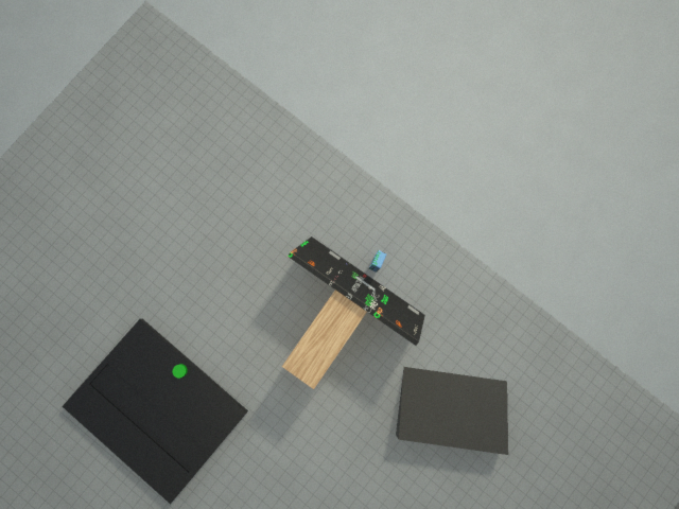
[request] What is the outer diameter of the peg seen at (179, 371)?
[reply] About 1.5cm.
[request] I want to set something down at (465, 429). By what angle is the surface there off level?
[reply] About 19 deg.
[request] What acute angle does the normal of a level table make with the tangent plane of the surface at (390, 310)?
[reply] About 26 deg.
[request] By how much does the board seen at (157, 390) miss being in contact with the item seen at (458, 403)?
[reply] About 17.5cm.
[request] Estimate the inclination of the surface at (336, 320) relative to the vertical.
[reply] About 90 deg.
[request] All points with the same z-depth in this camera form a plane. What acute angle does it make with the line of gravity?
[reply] About 82 deg.
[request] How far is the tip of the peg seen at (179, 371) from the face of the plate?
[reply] About 0.7cm.
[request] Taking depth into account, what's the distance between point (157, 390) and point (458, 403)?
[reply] About 35.0cm.
